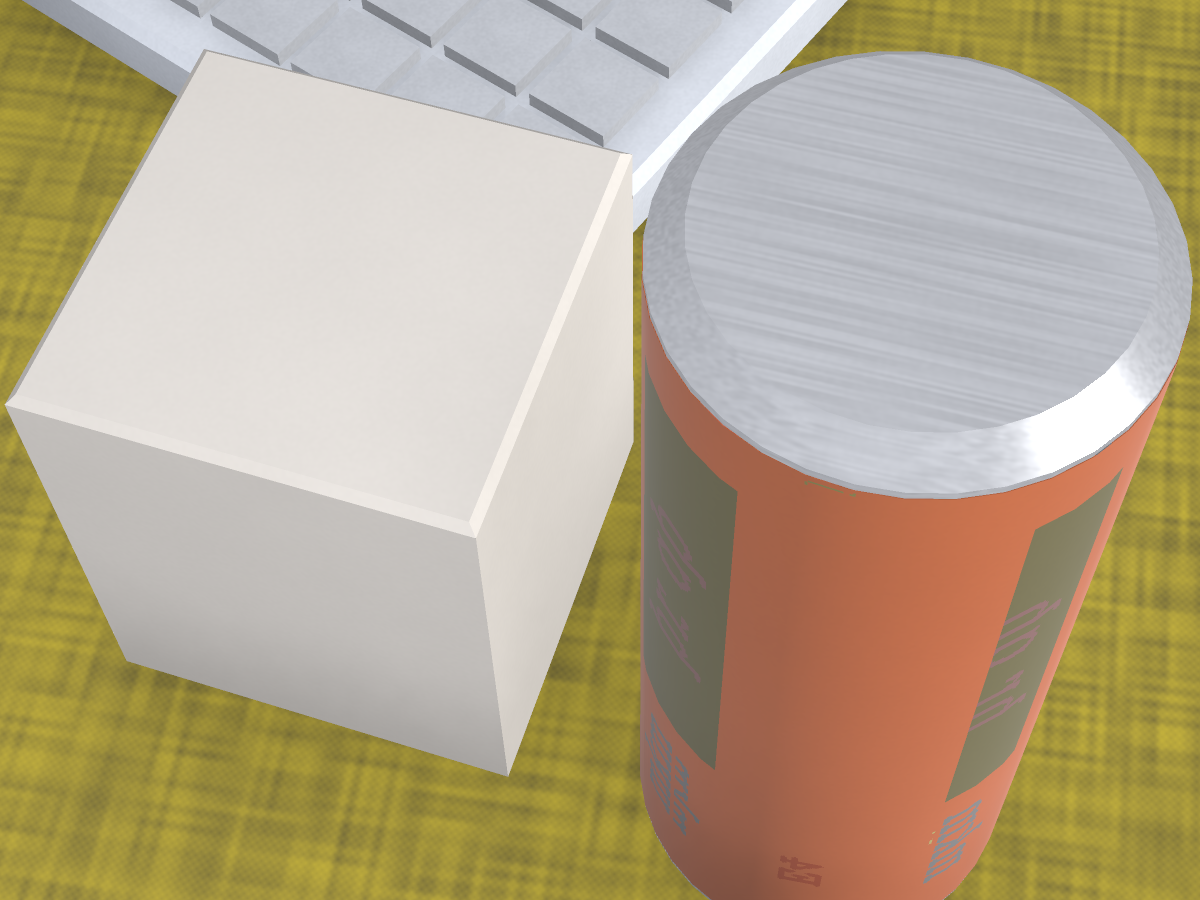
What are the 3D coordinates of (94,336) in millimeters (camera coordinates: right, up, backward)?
(-64, 14, -266)

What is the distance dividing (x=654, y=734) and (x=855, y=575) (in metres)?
0.079

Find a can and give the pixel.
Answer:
(881, 458)

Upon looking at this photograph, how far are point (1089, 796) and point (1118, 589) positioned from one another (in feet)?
0.117

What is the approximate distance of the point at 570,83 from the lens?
36.4cm

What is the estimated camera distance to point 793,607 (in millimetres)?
215

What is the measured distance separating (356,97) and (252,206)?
0.022 metres

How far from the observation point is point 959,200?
20.3 centimetres

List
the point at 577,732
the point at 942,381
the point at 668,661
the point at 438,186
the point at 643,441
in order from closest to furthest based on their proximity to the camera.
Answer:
1. the point at 942,381
2. the point at 643,441
3. the point at 668,661
4. the point at 438,186
5. the point at 577,732

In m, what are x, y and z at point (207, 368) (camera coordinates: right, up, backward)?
(-0.049, 0.010, -0.264)

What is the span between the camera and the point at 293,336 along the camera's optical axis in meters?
0.266

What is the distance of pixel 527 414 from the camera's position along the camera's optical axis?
26.1cm

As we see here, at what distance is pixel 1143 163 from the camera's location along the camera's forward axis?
20.9 cm

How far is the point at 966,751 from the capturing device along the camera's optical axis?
247 mm

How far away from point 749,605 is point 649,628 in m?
0.038

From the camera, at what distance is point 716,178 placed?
0.205m

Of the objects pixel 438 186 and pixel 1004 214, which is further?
pixel 438 186

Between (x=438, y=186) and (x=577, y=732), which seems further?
(x=577, y=732)
